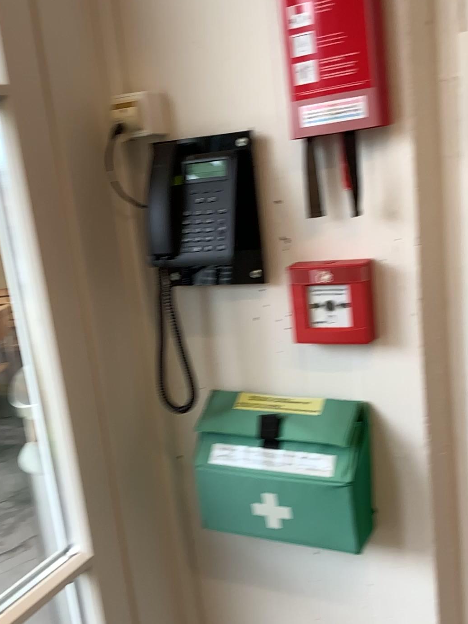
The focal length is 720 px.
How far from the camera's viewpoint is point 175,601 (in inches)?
57.8

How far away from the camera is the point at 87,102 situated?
1245mm

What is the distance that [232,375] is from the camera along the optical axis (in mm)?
1323

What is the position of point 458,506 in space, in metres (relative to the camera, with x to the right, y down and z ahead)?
(0.39, 0.34, 1.23)

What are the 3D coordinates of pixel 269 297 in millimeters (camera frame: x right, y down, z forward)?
(63, -25, 1254)

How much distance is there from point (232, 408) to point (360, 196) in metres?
0.43

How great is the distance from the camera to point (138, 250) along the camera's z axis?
129cm

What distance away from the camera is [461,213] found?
3.64ft

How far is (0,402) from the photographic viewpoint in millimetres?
1544

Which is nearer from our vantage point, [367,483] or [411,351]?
[411,351]

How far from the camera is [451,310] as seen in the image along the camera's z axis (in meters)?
1.15

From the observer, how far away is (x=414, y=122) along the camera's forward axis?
108 centimetres

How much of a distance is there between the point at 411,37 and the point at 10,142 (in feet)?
2.04

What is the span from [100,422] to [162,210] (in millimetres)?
394

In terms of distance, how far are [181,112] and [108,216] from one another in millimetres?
222

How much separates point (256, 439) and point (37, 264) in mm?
470

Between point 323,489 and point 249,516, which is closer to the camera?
point 323,489

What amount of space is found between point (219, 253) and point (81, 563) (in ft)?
1.98

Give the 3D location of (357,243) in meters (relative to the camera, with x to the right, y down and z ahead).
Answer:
(0.20, -0.11, 1.15)

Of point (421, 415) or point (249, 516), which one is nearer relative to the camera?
point (421, 415)

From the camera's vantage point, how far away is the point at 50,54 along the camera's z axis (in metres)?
1.17
